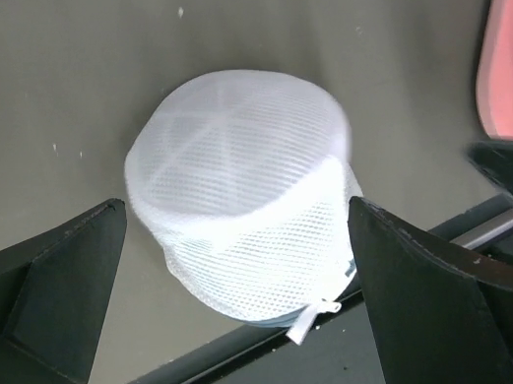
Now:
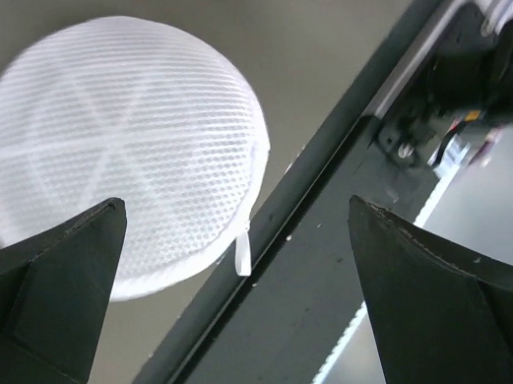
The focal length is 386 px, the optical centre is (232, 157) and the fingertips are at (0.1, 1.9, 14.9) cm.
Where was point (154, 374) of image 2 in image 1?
[163, 377]
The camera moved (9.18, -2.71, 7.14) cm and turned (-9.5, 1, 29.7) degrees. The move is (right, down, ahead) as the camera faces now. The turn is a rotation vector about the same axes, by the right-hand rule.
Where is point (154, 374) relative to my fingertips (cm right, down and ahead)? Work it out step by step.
Same point in image 1: (163, 377)
Lens distortion: small
Without the rotation = (163, 377) rotated by (9.5, -1, -29.7) degrees = (256, 308)
Shift in x = 256 - 154 = 102 px
Pixels from centre = 256 - 232 = 24 px
Depth = (focal length * move right - pixels from centre * move ahead) / shift = (386 * 9.18 - 24 * 7.14) / 102 = (3543.48 - 171.36) / 102 = 3372.12 / 102 = 33.1 cm
Right of the camera ~ -6.8 cm
Down from the camera ~ 18.9 cm
Offset = (right, down, depth) - fingertips = (-6.8, 18.9, 33.1) - (0.1, 1.9, 14.9) = (-6.9, 17.0, 18.2) cm
If I closed now, would that point be between the fingertips? no
